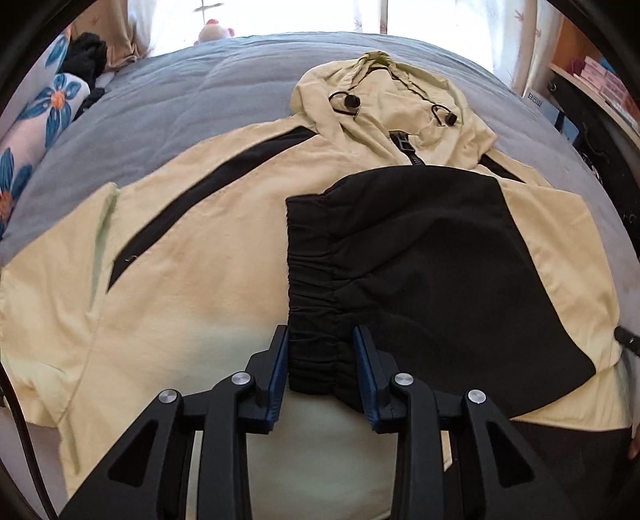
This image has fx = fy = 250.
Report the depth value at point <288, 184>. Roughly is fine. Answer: It's 7 in away.
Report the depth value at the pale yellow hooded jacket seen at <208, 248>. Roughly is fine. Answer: It's 6 in away.
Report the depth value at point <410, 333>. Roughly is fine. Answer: It's 5 in away.
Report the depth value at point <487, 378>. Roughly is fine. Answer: It's 4 in away.
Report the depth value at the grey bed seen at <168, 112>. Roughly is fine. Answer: It's 10 in away.
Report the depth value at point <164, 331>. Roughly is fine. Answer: It's 5 in away.
